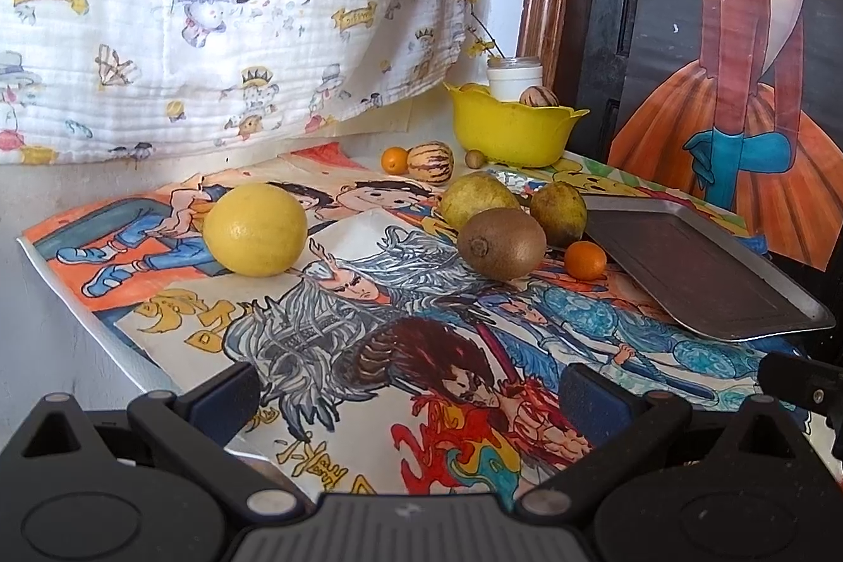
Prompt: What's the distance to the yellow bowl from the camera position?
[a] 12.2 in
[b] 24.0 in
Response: b

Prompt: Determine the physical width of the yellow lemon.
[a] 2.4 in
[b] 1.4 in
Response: a

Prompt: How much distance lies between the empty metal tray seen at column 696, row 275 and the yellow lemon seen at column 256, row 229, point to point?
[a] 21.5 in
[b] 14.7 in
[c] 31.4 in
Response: b

